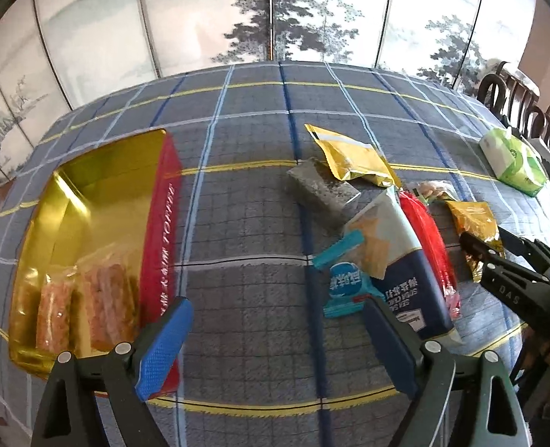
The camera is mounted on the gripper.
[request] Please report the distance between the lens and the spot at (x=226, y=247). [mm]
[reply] 188 mm
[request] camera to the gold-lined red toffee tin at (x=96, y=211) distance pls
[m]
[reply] 0.215 m
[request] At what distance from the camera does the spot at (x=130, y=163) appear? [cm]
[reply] 23.1 cm
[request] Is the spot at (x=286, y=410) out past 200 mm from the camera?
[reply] no
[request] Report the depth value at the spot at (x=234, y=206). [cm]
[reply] 21.1 cm
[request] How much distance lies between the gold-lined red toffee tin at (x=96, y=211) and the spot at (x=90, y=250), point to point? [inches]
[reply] 2.0 in
